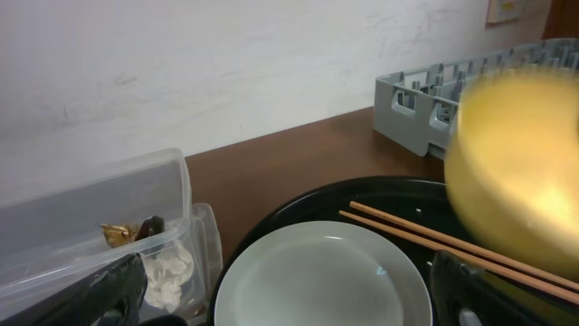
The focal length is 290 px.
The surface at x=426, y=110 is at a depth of 0.458 m.
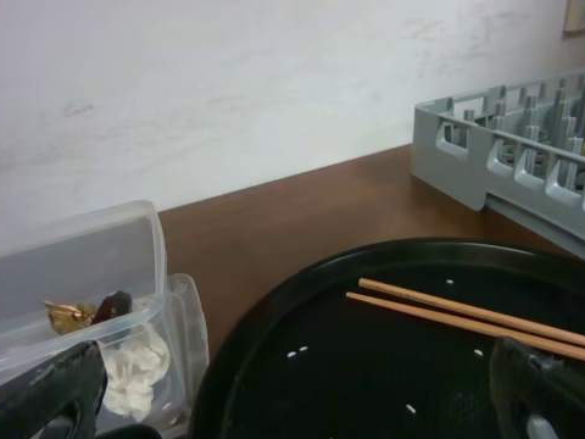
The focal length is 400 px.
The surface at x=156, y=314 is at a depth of 0.235 m.
